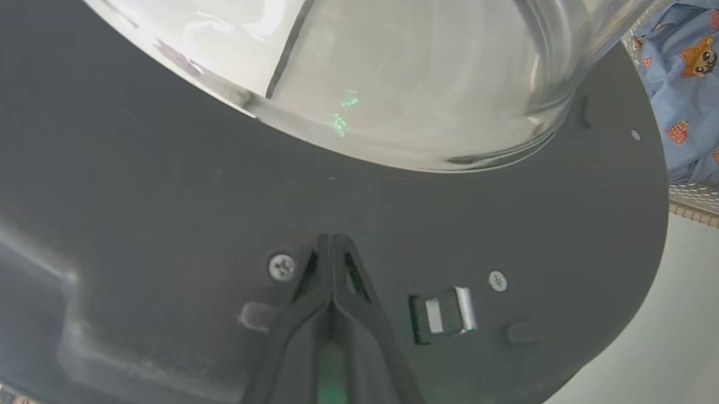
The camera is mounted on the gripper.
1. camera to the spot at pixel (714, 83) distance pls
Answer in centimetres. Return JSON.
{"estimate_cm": 37.4}
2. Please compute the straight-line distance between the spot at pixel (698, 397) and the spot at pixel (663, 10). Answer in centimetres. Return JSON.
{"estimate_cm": 41.6}
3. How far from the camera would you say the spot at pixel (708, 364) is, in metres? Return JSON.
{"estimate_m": 0.426}
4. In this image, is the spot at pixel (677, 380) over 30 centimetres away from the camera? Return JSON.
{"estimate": true}
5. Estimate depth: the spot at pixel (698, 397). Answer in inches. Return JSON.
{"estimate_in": 16.9}
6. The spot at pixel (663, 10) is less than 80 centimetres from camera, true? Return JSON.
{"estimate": true}
